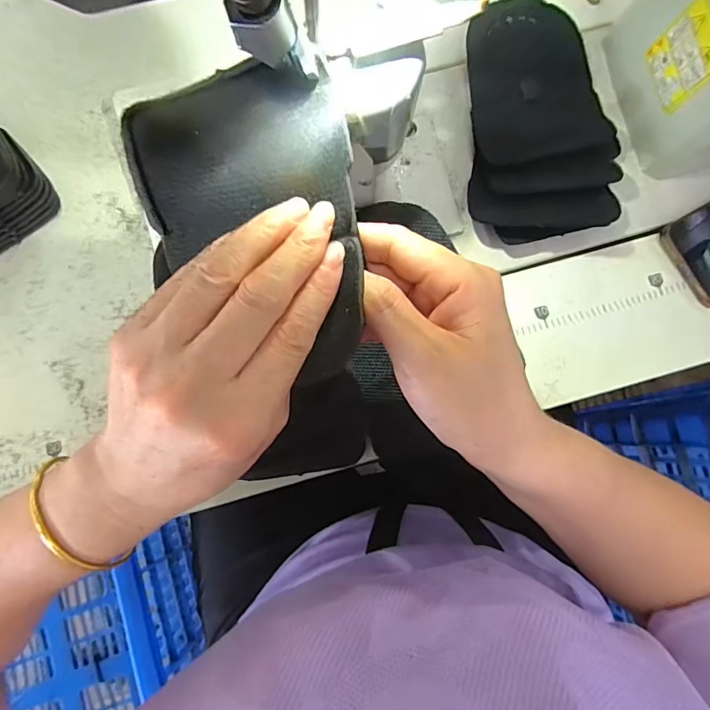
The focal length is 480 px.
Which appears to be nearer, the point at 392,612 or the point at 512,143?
the point at 392,612

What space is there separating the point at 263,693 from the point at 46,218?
384mm

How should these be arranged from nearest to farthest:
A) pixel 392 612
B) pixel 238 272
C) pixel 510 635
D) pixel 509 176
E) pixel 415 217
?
1. pixel 238 272
2. pixel 510 635
3. pixel 392 612
4. pixel 415 217
5. pixel 509 176

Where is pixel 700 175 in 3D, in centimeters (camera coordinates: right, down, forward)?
(28.4, -14.8, 39.2)

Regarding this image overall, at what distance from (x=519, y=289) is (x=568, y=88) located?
0.531ft

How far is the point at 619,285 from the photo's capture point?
0.390 meters

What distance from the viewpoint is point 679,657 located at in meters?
0.235

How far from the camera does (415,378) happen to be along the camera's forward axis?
0.197 meters

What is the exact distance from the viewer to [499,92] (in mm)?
380

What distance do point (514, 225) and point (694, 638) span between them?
268 millimetres

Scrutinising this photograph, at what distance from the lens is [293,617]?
0.751 feet

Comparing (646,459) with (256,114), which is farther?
(646,459)

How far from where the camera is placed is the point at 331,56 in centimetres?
21.0

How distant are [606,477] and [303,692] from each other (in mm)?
168

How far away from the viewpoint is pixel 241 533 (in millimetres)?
486

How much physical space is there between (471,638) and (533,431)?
9.5cm

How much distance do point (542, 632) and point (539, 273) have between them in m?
0.274

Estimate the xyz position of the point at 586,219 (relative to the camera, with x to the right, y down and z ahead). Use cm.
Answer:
(17.7, -10.4, 36.7)

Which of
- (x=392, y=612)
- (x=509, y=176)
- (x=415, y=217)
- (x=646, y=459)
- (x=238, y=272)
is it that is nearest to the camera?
(x=238, y=272)

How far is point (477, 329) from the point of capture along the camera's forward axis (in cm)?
19.5

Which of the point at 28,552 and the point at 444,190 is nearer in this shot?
the point at 28,552

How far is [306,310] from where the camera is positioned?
18.8 centimetres

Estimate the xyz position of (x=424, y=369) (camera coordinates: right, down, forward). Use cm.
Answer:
(2.8, 0.6, 19.5)
